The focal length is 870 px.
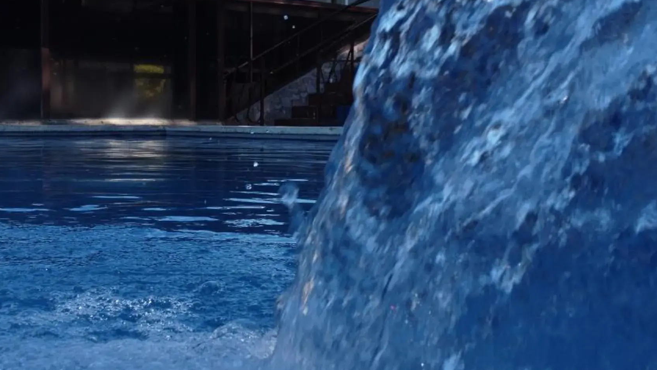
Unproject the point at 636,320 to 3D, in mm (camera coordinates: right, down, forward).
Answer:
(738, 324, 2124)

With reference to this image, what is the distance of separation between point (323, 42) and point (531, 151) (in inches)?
570

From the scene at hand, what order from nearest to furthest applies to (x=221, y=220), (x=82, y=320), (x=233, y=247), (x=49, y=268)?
(x=82, y=320) → (x=49, y=268) → (x=233, y=247) → (x=221, y=220)

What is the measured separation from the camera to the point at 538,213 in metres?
2.00

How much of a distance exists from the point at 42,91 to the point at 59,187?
1003 cm

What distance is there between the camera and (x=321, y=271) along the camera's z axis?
81.6 inches

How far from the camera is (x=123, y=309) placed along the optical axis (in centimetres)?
260

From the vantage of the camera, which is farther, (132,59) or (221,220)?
(132,59)

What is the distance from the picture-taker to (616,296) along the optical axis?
2166mm

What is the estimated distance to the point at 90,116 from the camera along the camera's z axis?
16492mm

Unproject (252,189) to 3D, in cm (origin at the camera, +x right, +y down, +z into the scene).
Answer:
(-53, 3, 601)

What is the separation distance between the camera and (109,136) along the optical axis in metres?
14.1

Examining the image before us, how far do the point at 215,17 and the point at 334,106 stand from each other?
4324 millimetres

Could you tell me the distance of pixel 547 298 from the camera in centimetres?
206

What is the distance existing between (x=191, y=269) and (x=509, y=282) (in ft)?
5.02

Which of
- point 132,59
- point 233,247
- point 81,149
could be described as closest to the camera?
point 233,247

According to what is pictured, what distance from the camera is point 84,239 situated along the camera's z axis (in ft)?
12.4

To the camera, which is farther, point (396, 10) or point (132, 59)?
point (132, 59)

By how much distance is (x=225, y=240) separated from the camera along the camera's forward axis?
12.7ft

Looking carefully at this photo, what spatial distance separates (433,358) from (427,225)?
0.28 meters

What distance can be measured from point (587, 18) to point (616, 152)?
0.34 m

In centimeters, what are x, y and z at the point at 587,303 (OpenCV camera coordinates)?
(62, 28, 212)

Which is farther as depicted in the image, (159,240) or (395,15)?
(159,240)
